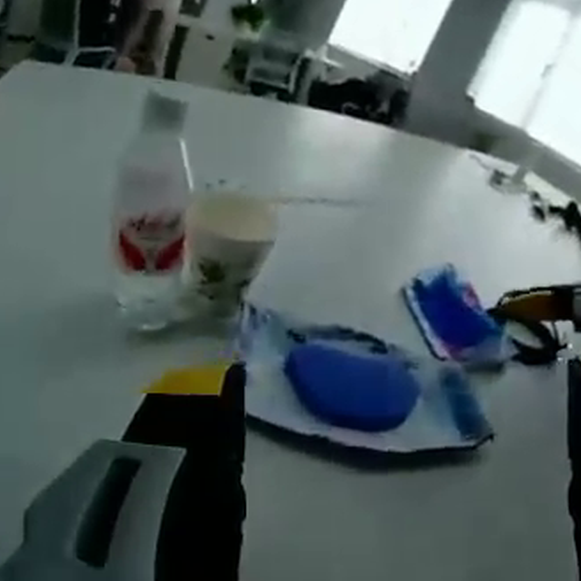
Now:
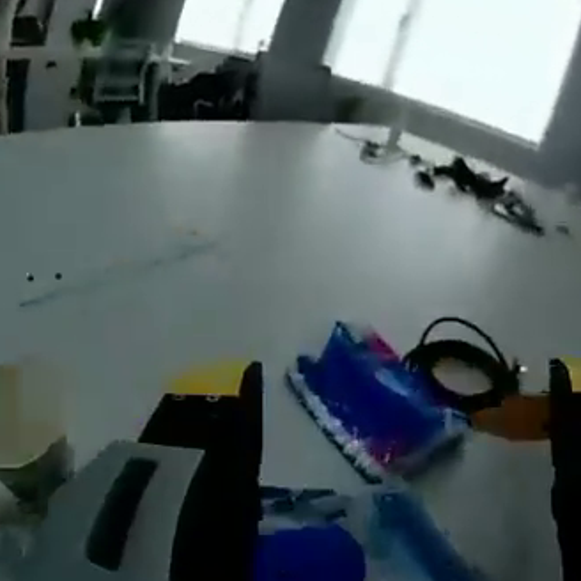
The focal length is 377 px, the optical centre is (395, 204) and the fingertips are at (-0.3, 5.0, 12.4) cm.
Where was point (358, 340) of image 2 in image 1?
[458, 283]
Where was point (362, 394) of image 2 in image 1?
[451, 309]
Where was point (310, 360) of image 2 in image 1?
[421, 283]
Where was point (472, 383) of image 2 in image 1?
[529, 339]
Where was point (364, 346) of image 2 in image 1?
[461, 286]
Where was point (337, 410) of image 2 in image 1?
[430, 318]
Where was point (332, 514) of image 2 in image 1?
[409, 364]
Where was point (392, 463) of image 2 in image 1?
[456, 354]
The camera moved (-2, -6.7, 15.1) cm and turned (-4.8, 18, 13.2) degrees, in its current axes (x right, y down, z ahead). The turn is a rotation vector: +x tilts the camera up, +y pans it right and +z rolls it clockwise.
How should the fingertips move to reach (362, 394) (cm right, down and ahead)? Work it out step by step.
Same point in image 1: (451, 309)
Lens distortion: too large to triangulate
Depth by eye ≈ 26.5 cm
Right of the camera ≈ -2.6 cm
Down from the camera ≈ 14.7 cm
Offset = (right, down, depth) − fingertips = (-2.6, 14.7, 26.5) − (-0.3, 5.0, 12.4) = (-2.3, 9.7, 14.1) cm
If I closed now, would that point be between the fingertips? no
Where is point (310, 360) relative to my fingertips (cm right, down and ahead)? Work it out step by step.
Same point in image 1: (421, 283)
Lens distortion: too large to triangulate
Depth by eye ≈ 29.4 cm
Right of the camera ≈ -7.3 cm
Down from the camera ≈ 13.2 cm
Offset = (right, down, depth) − fingertips = (-7.3, 13.2, 29.4) − (-0.3, 5.0, 12.4) = (-7.0, 8.2, 17.0) cm
If I closed now, would that point be between the fingertips? no
